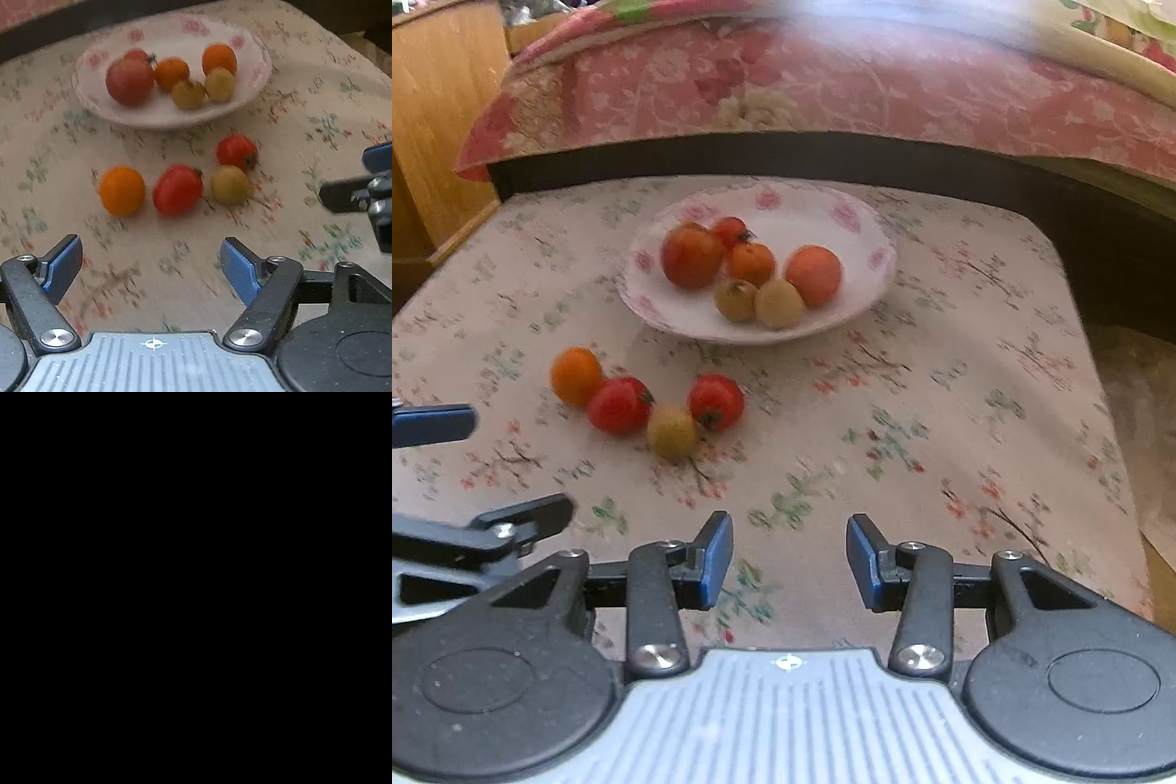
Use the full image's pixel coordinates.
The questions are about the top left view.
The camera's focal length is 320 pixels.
The distance from the yellowish fruit at (230,183) to the white plate at (257,62) is 133 mm.
To grasp the yellowish fruit at (230,183), the gripper must open about 27 mm.
